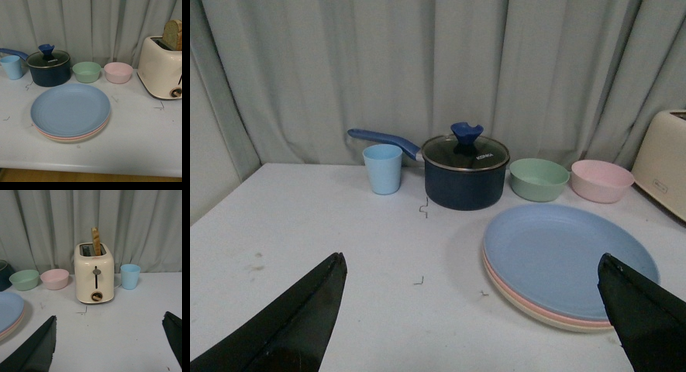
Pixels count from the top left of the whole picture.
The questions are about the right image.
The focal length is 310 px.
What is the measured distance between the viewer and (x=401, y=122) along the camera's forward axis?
65.5cm

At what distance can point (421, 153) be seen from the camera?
1.942 ft

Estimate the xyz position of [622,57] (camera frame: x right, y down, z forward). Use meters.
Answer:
(0.345, -0.249, 0.575)

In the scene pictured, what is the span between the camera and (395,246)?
49.0 cm

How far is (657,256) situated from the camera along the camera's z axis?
485 millimetres

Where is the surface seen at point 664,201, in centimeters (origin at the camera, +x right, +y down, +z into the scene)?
(42.8, 2.0, 57.8)

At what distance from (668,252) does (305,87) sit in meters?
0.706

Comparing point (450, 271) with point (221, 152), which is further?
point (221, 152)

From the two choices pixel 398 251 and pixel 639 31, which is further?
pixel 639 31

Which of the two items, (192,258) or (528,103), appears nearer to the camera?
(192,258)

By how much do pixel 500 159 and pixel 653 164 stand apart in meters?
0.320

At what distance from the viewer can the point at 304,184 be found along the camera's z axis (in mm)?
652

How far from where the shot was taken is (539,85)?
1.917 feet

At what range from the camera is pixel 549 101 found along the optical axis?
615 mm

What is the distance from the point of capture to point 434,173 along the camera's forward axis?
1.841 feet

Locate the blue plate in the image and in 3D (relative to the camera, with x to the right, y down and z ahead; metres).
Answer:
[566, 256], at (0.191, 0.099, 0.459)

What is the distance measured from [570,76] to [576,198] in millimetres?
240

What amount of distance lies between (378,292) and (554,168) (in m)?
0.448
